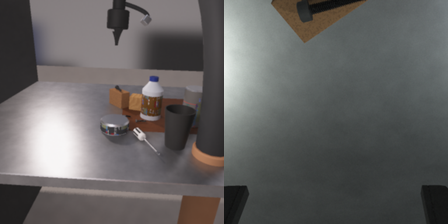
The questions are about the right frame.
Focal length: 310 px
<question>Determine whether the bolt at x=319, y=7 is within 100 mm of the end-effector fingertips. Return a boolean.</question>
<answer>false</answer>
